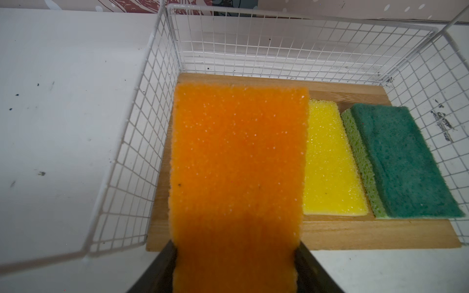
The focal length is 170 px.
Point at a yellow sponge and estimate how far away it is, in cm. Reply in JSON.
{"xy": [334, 193], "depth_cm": 14.7}
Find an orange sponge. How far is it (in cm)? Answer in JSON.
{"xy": [240, 128], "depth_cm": 8.0}
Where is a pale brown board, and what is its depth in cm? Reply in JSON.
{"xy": [329, 232], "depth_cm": 15.2}
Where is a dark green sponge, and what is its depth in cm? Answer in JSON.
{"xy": [414, 192], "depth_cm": 15.2}
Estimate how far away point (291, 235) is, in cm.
7.9
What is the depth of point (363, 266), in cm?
15.6
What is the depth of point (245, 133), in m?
0.080
